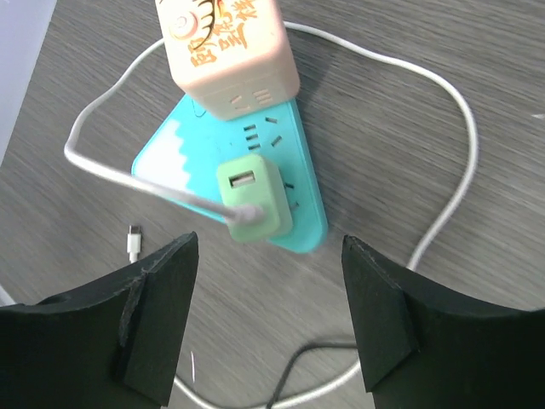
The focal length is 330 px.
The camera sees pixel 87,267 at a depth of 0.313 m.
The z-distance from the camera to pixel 415,244 is 0.200 m.
The range from the camera to the pink cube adapter located at 226,48 is 0.149 m.
The scene depth at pixel 91,352 is 0.063 m.
Looking through the camera, the teal socket located at 302,200 is about 0.196 m away.
